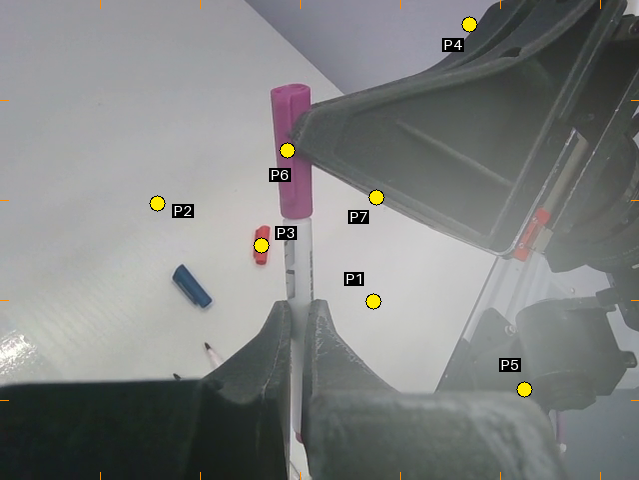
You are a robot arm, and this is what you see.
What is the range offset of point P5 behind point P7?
213mm
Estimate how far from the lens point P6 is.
120mm
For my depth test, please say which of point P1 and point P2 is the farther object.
point P1
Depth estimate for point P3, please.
387mm
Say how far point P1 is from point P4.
394mm
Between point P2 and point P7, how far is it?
289mm
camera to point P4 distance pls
516mm
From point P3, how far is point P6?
274mm
